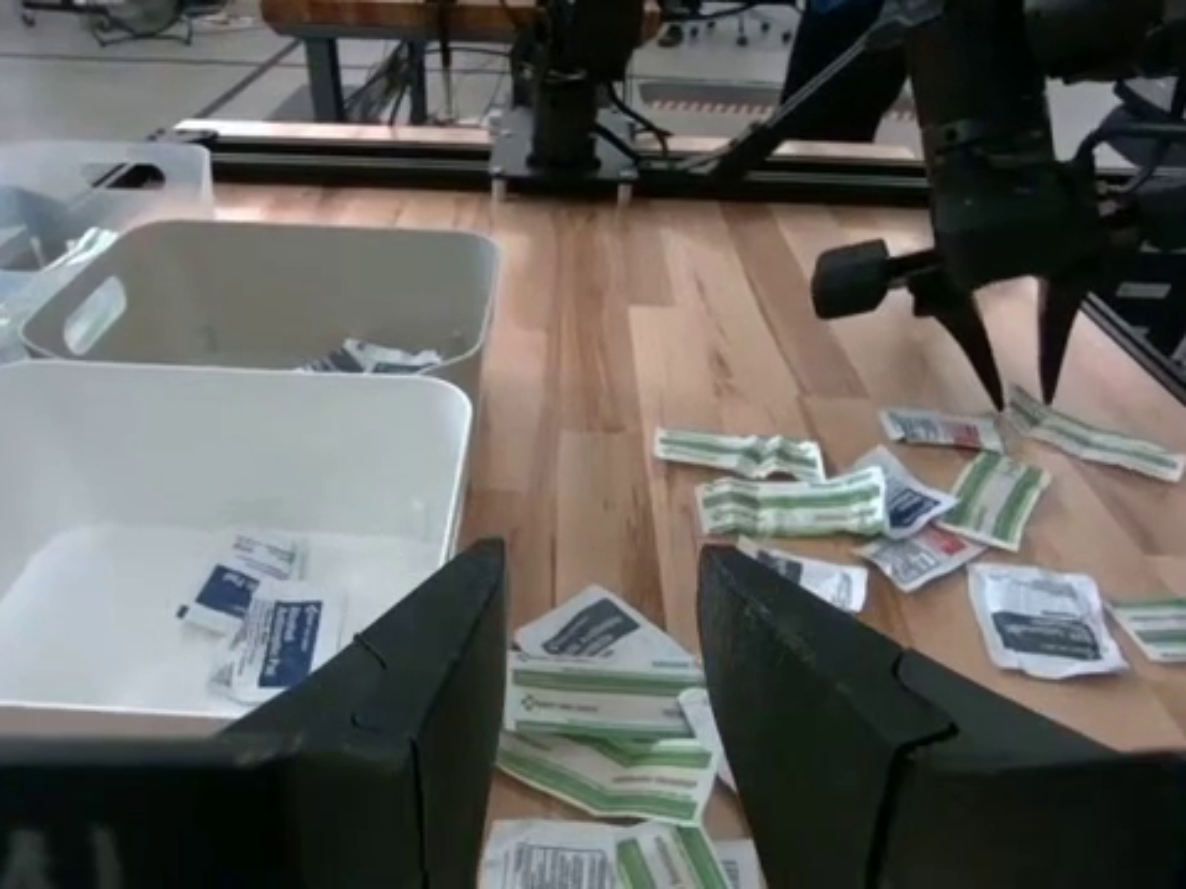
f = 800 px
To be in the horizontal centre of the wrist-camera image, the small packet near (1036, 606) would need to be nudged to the left.
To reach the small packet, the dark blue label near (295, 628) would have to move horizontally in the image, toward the right.
